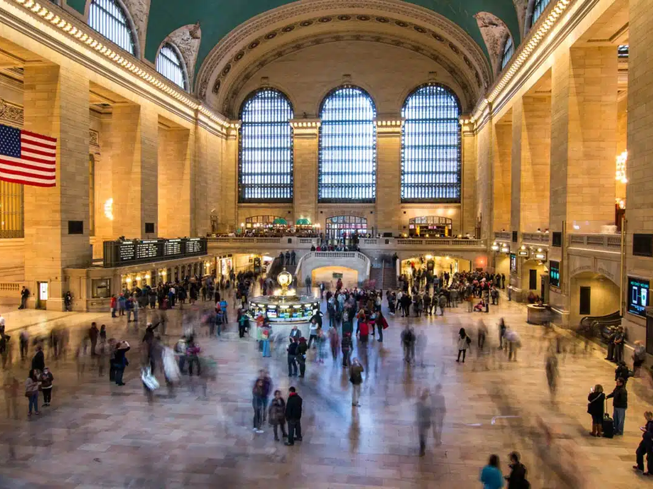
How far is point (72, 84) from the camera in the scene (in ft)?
71.9

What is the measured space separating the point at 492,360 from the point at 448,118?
3249 cm

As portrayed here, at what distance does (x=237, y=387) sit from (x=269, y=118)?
35635 millimetres

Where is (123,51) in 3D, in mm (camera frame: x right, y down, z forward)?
(-10192, -9753, 25248)

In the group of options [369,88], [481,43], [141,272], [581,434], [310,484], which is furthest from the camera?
[369,88]

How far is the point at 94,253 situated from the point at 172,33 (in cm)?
1521

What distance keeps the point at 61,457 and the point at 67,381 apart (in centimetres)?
430

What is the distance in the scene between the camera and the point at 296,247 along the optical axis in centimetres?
3461

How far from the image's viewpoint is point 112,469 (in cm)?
738

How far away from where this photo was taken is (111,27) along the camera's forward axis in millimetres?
25213

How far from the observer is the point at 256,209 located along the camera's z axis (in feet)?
146

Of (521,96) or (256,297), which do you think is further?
(521,96)

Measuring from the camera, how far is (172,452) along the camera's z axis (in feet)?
26.0

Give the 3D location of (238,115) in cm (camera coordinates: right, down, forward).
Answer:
(-771, -1128, 4372)

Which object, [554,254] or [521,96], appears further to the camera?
[521,96]

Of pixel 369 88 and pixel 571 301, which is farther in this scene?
pixel 369 88

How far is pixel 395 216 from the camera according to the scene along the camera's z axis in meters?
42.5

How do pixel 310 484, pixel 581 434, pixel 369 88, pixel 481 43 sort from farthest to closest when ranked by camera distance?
pixel 369 88
pixel 481 43
pixel 581 434
pixel 310 484

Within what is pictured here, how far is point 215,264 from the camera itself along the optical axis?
116 feet

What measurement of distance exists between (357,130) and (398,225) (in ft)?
29.7

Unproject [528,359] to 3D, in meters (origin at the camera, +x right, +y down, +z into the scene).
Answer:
(5.65, 3.21, 13.81)

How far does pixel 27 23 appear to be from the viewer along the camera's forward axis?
18.9 m

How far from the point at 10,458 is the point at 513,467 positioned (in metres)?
7.31
